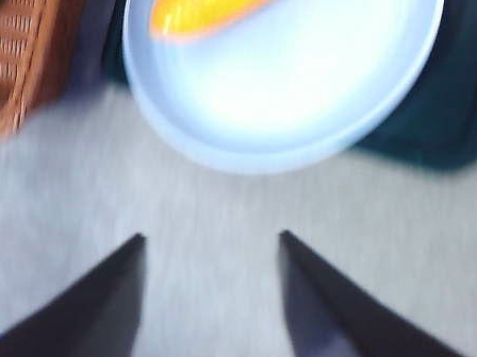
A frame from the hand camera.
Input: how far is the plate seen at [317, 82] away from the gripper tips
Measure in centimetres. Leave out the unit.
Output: 18.9
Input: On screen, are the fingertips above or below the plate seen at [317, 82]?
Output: below
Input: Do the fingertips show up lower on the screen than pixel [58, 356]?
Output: no
